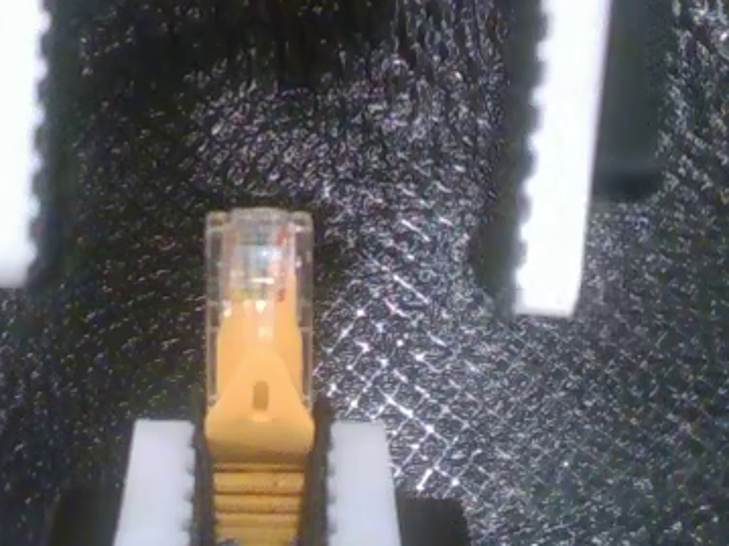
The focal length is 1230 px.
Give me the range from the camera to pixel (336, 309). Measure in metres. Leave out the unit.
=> 0.468
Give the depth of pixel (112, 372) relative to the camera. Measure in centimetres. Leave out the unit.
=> 45.9
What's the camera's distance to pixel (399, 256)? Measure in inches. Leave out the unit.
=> 18.5
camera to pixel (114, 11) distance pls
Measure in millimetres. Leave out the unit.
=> 466
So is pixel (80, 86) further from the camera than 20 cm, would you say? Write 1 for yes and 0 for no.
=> 1
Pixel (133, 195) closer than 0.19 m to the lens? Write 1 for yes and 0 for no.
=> 0
